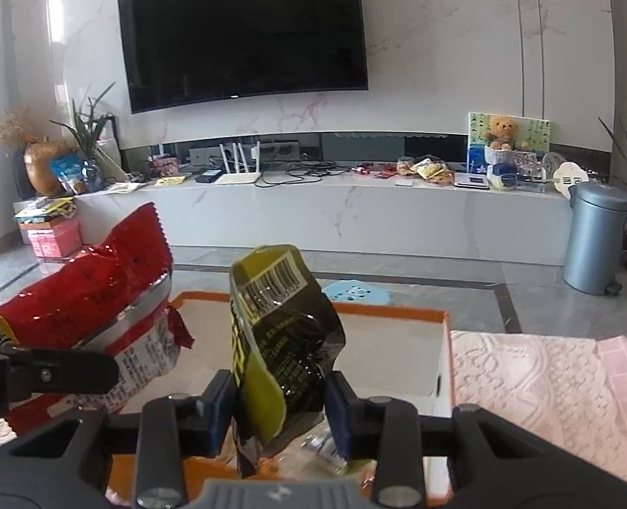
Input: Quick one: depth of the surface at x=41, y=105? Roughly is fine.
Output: The depth is 2.08 m.
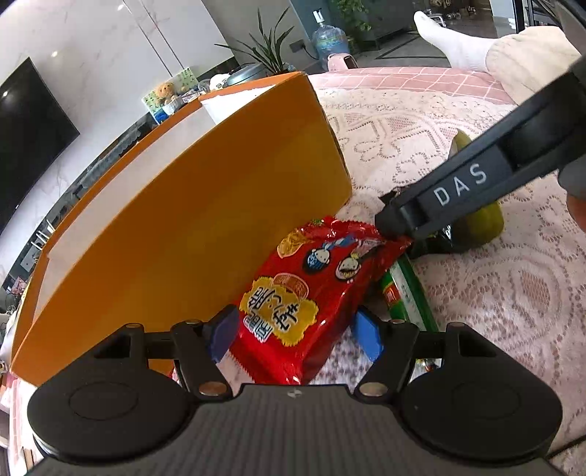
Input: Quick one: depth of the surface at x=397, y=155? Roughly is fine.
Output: The depth is 0.25 m.
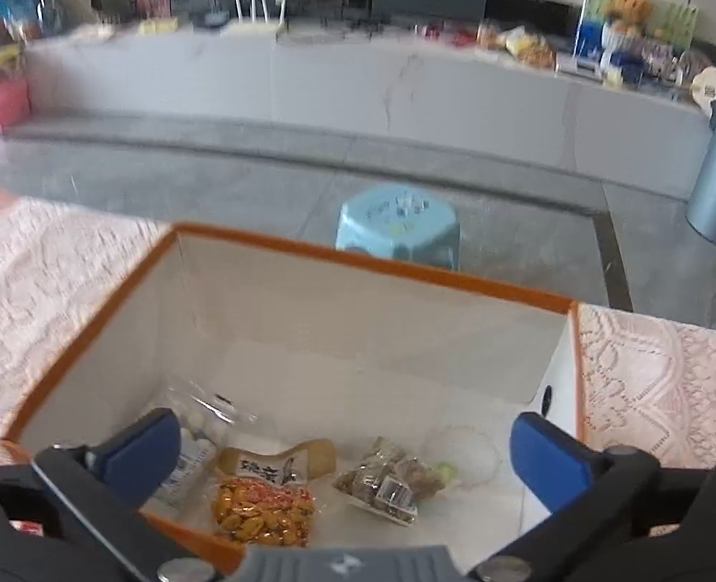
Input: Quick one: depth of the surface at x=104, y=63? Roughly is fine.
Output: The depth is 1.68 m.
